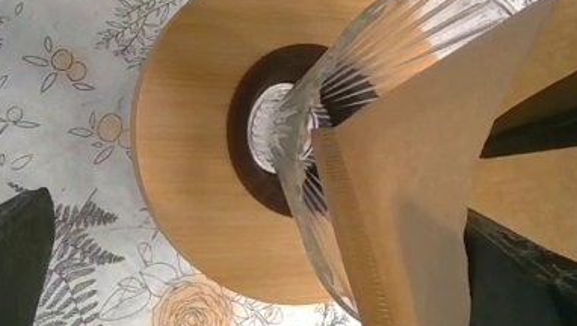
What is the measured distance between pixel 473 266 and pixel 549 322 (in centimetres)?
2.9

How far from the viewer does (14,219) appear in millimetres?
123

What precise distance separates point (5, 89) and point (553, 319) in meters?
0.25

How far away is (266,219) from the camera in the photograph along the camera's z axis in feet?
0.73

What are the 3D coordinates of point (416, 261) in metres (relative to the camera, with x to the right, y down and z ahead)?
(0.026, 0.020, 0.137)

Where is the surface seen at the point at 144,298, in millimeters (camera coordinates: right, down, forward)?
(-67, 62, 301)

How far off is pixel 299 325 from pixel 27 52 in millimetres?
186

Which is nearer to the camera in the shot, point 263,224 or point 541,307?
point 541,307

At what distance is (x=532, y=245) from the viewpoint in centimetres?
11.3

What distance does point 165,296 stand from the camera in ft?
1.00

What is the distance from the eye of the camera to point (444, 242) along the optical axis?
132 millimetres

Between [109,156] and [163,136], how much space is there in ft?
0.31

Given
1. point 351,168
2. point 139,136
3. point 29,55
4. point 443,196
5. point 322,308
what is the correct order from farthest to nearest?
point 322,308, point 29,55, point 139,136, point 351,168, point 443,196

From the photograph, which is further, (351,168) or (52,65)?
(52,65)

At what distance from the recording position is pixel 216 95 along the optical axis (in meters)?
0.21

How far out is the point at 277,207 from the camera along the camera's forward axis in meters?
0.22

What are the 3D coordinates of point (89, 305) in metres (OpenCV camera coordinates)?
(-0.090, 0.064, 0.290)

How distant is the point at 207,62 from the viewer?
0.21m

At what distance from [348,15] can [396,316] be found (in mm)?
123

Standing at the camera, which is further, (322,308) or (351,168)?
(322,308)

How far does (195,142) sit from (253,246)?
40mm

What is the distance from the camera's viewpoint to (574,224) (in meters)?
0.16

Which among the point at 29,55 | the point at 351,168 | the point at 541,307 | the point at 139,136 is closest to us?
the point at 541,307
